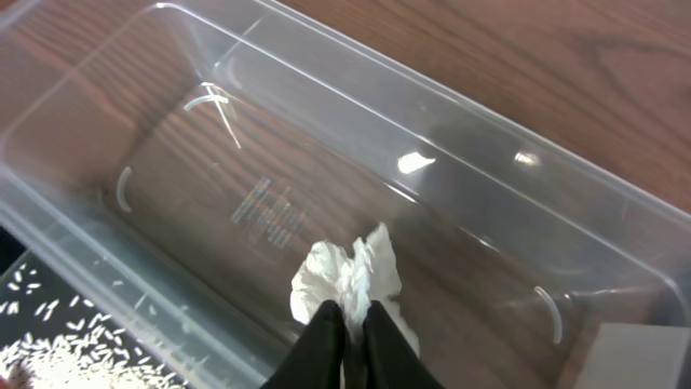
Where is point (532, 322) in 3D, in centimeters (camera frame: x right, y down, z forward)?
(10.5, 7.2, 19.7)

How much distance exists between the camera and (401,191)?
0.223 meters

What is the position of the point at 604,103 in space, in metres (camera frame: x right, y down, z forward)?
(0.186, -0.067, 0.253)

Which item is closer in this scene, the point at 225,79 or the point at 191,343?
the point at 191,343

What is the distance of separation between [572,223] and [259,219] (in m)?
0.168

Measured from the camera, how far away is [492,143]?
143mm

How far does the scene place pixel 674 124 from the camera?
0.245m

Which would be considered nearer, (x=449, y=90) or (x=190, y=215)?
(x=190, y=215)

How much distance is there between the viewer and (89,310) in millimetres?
202

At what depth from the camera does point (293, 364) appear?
2.40 inches

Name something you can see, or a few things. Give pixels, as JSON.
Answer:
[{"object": "napkin", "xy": [348, 275]}]

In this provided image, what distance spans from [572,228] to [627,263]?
26mm

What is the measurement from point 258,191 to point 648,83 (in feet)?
0.964

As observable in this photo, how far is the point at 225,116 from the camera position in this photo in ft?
0.804

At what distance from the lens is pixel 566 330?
19.4 centimetres

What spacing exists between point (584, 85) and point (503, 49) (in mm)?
65

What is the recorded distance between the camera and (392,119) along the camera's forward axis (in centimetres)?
17.1

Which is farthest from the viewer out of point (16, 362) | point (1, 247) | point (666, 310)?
point (1, 247)
